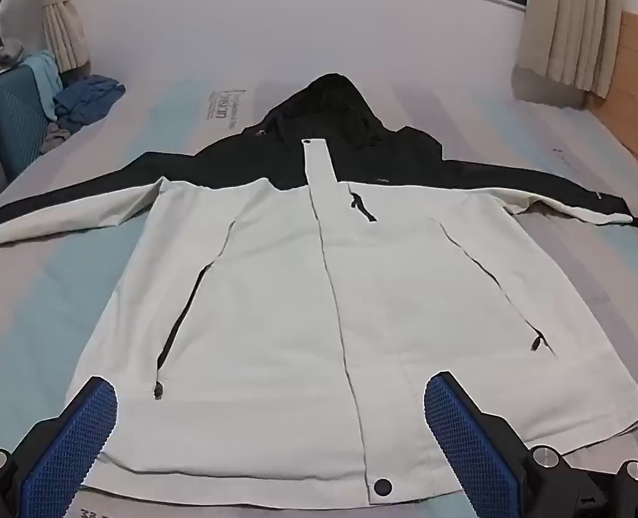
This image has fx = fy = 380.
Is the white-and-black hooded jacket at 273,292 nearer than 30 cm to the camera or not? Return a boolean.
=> False
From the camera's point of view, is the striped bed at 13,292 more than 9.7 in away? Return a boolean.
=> True
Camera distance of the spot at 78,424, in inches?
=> 3 in from the camera.
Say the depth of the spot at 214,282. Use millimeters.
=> About 441 mm.
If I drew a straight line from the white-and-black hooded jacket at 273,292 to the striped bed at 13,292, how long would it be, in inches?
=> My estimate is 14 in.
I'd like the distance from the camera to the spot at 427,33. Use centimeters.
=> Close to 113 cm.
